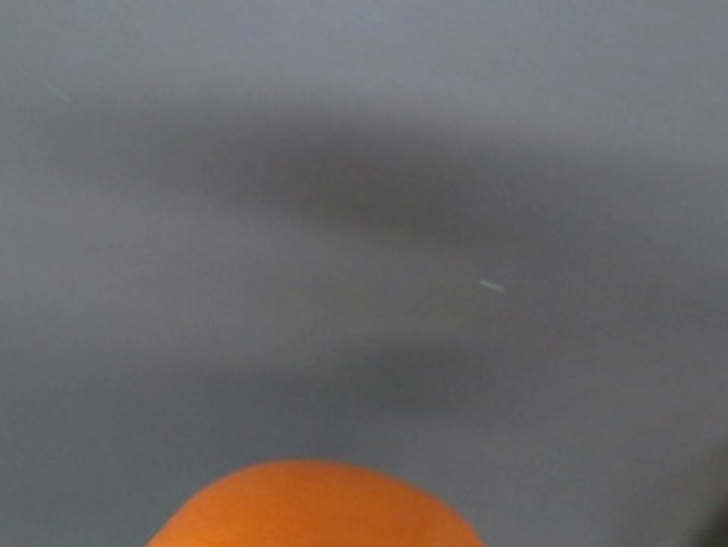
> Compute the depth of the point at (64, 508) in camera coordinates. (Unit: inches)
~14.2 in
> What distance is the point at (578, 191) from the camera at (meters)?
~0.322 m
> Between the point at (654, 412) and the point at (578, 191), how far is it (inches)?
~4.0 in
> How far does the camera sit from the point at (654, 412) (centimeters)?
~35.3 cm
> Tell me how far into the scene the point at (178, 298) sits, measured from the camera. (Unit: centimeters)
~33.1 cm
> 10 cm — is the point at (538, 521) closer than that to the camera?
no
